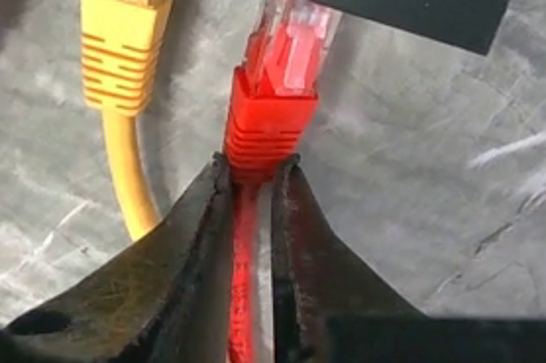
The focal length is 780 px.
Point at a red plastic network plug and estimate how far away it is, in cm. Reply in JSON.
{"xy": [275, 79], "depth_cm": 12.9}
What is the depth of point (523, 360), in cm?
3.3
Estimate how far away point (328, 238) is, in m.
0.103
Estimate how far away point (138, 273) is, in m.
0.089
